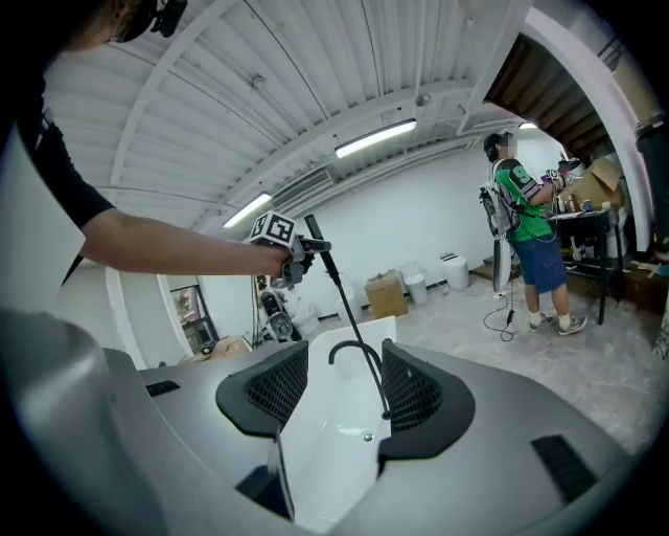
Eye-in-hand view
Camera distance of the surface at (407, 327)?
Answer:
Approximately 2.02 m.
In this picture, how far from the camera is the surface at (336, 239)?
Answer:
Maybe 3.31 m.
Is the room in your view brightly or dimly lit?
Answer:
Brightly
I'd like the distance from the camera to the black faucet at (348, 343).
Answer:
That's 0.56 m.
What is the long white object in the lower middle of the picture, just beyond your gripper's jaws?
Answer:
It is a white basin that looks like a bathtub, with a drain in it.
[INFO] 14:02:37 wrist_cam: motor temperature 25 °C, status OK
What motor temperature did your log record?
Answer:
25 °C
What's the camera's distance to the surface at (330, 148)?
Answer:
I'd estimate 2.14 m.
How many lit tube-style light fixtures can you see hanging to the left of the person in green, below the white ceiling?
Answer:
Two
